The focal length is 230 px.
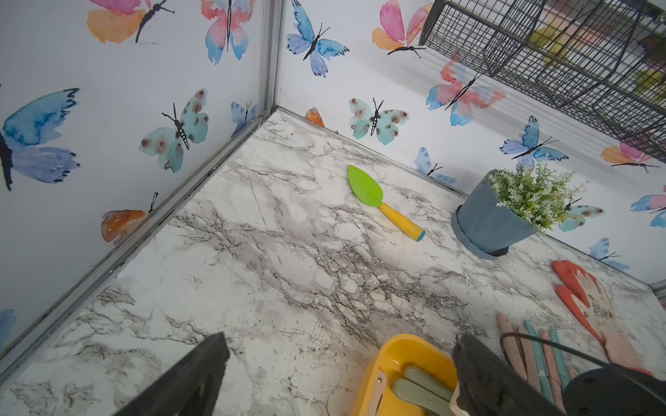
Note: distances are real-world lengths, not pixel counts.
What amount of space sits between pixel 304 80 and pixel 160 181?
0.37 m

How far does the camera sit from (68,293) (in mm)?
302

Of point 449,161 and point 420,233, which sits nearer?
point 420,233

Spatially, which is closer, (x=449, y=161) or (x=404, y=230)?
(x=404, y=230)

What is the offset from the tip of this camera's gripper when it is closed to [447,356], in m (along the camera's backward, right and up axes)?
(-0.187, 0.134, -0.113)

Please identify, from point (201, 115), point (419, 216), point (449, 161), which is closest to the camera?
point (201, 115)

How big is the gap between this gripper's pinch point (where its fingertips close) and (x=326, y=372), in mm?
243

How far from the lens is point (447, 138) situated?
56.7 centimetres

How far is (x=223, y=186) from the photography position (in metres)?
0.41

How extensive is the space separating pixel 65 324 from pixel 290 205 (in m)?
0.30

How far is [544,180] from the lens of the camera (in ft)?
1.33

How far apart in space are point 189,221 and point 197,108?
0.620ft

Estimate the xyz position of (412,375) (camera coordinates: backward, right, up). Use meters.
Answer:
(-0.295, 0.097, -0.193)

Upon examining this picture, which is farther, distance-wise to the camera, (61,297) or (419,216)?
(419,216)

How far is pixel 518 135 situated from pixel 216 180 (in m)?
0.64

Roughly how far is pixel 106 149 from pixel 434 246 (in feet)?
1.75

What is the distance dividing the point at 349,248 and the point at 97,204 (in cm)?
35.4

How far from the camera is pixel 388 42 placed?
1.552 feet

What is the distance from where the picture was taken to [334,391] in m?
0.29

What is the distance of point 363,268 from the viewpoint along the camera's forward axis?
0.39 meters

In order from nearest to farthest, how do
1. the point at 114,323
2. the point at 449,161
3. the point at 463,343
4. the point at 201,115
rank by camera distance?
the point at 463,343, the point at 114,323, the point at 201,115, the point at 449,161

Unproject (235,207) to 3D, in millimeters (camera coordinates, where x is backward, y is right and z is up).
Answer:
(-388, -168, 6)

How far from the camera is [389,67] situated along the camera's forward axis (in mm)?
500

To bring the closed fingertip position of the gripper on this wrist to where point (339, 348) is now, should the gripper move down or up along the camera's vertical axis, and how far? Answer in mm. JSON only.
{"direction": "down", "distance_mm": 122}

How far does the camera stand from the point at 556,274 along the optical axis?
538 mm

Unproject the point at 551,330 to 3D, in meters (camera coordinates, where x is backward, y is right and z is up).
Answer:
(-0.435, 0.403, -0.207)

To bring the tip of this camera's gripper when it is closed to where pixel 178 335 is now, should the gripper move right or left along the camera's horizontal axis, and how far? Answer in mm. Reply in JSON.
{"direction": "left", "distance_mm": 184}
